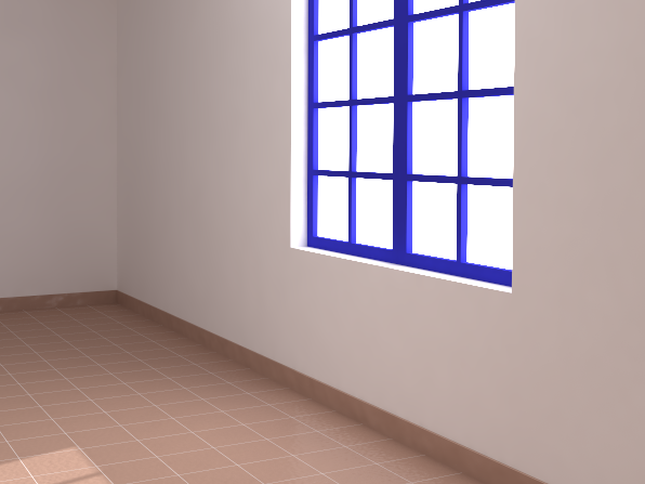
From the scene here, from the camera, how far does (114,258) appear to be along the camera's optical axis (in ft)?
24.6

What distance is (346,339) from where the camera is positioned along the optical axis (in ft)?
14.4

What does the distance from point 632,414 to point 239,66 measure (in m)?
3.17

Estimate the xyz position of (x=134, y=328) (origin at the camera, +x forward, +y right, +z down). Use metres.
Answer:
(6.48, -1.25, 0.57)

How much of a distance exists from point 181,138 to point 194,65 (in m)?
0.51

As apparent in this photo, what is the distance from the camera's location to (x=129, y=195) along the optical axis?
719cm

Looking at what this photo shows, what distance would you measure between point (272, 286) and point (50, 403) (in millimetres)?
1236

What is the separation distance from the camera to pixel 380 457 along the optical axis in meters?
3.83

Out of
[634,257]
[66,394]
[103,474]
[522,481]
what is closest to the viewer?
[634,257]

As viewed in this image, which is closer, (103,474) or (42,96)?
(103,474)

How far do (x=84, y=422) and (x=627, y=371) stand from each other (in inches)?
95.8

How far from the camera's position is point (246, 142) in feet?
17.4

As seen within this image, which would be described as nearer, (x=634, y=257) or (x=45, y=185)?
(x=634, y=257)

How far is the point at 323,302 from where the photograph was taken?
4585 millimetres

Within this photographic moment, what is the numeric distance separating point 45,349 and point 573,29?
395 cm

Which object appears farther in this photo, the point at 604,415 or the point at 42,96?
the point at 42,96

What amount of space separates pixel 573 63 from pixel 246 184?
8.53ft

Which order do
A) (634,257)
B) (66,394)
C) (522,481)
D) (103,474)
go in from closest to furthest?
(634,257) → (522,481) → (103,474) → (66,394)

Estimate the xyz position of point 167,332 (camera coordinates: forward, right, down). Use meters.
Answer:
(6.33, -1.01, 0.59)

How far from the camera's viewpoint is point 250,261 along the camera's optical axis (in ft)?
17.4

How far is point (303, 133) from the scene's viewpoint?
15.9 feet

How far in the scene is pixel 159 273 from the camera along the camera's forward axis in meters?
6.64

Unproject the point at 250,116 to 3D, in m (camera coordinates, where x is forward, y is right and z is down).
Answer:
(5.23, -0.39, -0.69)
